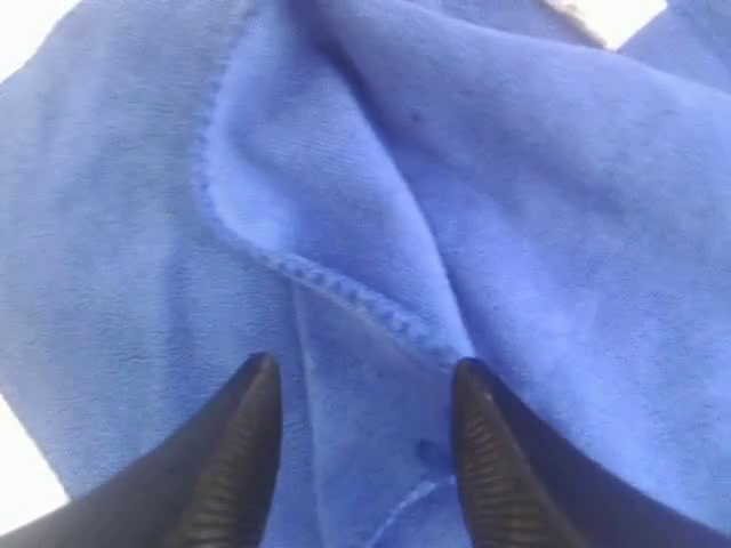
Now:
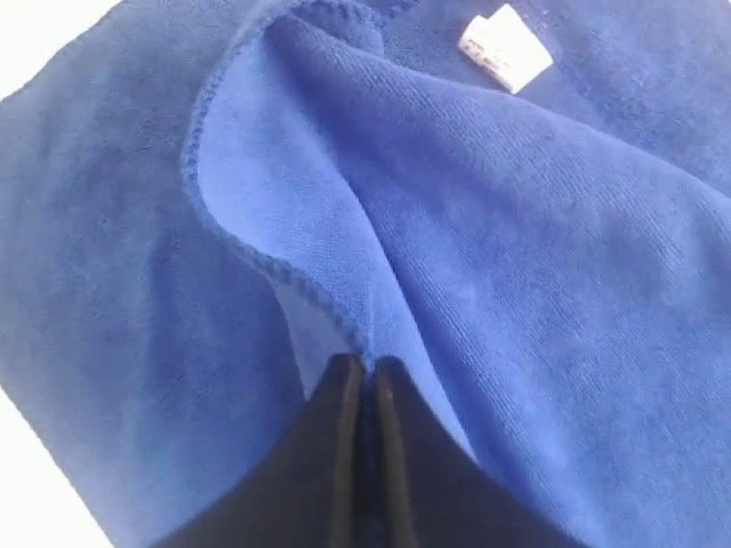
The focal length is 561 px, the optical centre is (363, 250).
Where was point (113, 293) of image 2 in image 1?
[123, 305]
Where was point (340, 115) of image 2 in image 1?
[380, 88]
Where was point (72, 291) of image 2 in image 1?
[79, 301]
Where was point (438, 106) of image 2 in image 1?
[505, 72]
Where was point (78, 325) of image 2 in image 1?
[86, 340]
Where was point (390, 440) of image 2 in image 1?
on the gripper
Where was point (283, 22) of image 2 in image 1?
out of view
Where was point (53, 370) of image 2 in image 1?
[61, 390]
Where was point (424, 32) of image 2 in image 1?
out of view
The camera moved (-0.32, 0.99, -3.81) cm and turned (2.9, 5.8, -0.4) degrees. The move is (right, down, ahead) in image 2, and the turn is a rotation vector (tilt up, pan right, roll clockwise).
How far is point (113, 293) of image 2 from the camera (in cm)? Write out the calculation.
Same point in image 1: (123, 305)
Lens distortion: small
Without the rotation = (123, 305) rotated by (-2.9, -5.8, 0.4) degrees = (50, 335)
Shift in x = 50 - 113 = -63 px
Pixels from centre = 50 - 363 = -313 px
Depth = (focal length * move right - pixels from centre * move ahead) / shift = (561 * (-0.32) - (-313) * (-3.81)) / (-63) = (-179.52 - 1192.53) / (-63) = -1372.05 / (-63) = 21.8 cm
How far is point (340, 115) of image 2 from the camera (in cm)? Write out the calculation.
Same point in image 1: (380, 88)
Lens distortion: small
Without the rotation = (380, 88) rotated by (-2.9, -5.8, 0.4) degrees = (324, 118)
Shift in x = 324 - 340 = -16 px
Pixels from centre = 324 - 363 = -39 px
Depth = (focal length * move right - pixels from centre * move ahead) / shift = (561 * (-0.32) - (-39) * (-3.81)) / (-16) = (-179.52 - 148.59) / (-16) = -328.11 / (-16) = 20.5 cm
